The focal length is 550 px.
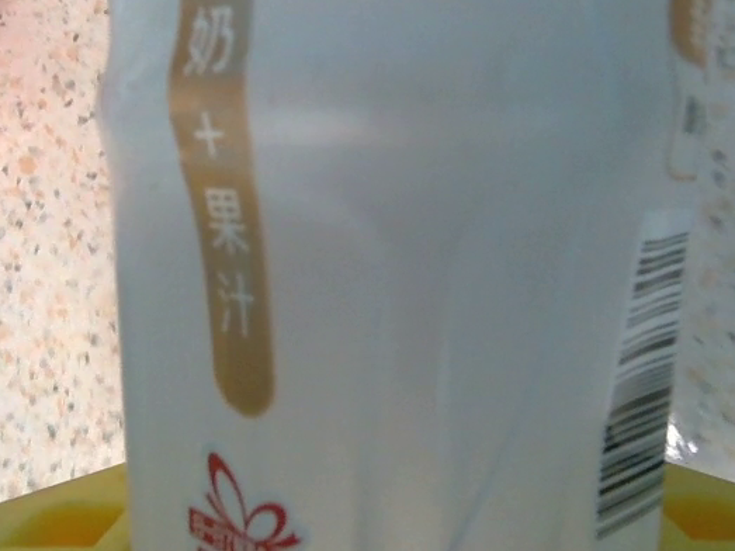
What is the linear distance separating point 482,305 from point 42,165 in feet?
0.375

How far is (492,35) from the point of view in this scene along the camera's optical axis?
0.052m

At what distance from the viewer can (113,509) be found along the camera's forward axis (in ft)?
0.222

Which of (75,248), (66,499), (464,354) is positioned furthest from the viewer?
(75,248)

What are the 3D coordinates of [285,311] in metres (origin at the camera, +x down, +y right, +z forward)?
(0.003, -0.008, 0.053)

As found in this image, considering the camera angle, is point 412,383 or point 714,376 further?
point 714,376

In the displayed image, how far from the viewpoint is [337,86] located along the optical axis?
5.3cm

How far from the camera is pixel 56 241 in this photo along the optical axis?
12.5 centimetres

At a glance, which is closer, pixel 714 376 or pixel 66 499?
pixel 66 499

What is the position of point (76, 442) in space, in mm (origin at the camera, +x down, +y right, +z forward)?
(40, -70, 132)

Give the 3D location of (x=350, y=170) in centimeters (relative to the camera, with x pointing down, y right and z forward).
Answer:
(-1.0, -0.2, 5.2)

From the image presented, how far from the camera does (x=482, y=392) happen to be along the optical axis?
5.1cm

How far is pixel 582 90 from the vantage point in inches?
2.08

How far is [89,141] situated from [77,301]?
3.6cm

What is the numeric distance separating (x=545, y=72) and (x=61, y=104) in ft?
0.362

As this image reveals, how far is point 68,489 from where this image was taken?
0.240 ft

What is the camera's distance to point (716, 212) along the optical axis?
99mm

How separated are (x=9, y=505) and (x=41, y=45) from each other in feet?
0.320

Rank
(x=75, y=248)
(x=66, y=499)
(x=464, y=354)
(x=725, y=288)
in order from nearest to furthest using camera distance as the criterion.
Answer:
(x=464, y=354), (x=66, y=499), (x=725, y=288), (x=75, y=248)

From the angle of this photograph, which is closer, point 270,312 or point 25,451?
point 270,312

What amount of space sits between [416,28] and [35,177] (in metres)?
0.108

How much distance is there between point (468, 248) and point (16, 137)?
0.389 feet

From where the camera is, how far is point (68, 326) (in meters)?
0.128
